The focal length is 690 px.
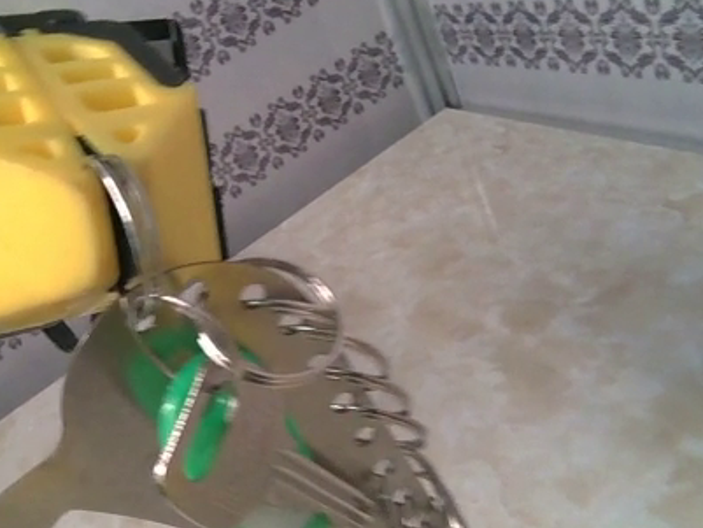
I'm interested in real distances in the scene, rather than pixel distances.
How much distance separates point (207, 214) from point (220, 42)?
0.670 m

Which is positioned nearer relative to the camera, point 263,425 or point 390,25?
point 263,425

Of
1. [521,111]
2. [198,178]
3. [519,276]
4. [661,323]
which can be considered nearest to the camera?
[198,178]

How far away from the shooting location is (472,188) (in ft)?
2.192

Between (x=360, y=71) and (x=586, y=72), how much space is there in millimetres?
261

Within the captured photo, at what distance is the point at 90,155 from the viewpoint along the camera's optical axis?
0.321 ft

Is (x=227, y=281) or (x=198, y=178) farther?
(x=198, y=178)

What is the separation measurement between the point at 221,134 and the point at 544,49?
0.338m

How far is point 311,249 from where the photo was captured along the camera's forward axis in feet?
2.289

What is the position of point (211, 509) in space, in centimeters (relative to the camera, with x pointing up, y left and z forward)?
(-3.6, 2.1, 9.7)

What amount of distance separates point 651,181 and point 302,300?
533 millimetres

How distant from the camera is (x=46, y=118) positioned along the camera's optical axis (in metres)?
0.103

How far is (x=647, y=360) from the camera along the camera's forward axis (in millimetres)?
427

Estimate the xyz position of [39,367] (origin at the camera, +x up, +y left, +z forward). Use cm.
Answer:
(-11.4, 34.7, 72.8)

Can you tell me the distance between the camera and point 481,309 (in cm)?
52.3

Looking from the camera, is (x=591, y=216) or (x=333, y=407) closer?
(x=333, y=407)

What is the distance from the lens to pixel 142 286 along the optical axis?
0.310 feet

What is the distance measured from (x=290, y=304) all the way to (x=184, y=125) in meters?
0.038

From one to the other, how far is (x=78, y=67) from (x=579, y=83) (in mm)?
642

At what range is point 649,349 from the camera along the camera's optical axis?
43.3 cm

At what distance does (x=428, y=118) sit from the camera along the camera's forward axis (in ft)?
2.897

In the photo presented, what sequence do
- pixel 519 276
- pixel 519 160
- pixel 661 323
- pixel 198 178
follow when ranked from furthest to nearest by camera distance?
pixel 519 160 > pixel 519 276 > pixel 661 323 > pixel 198 178

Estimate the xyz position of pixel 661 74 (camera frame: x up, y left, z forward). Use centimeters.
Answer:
(15.3, -25.1, 61.0)
